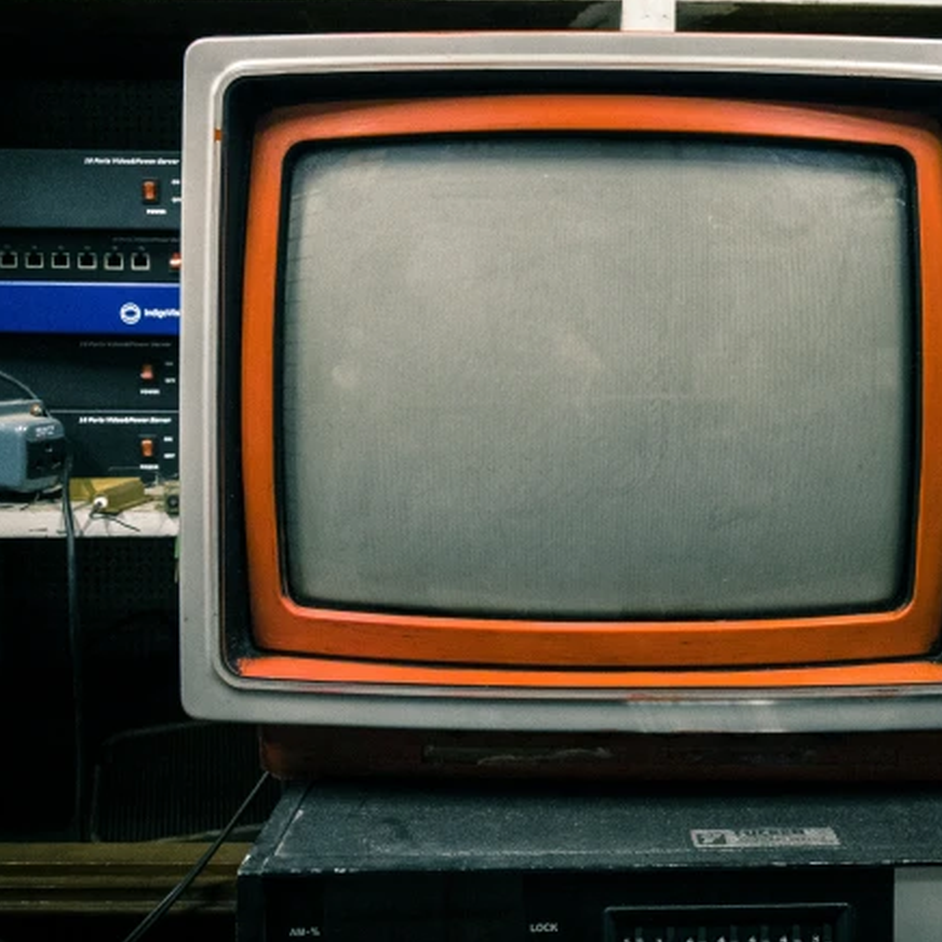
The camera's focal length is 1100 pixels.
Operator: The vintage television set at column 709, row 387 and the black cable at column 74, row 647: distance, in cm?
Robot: 42
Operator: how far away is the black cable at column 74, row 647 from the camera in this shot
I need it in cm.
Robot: 64
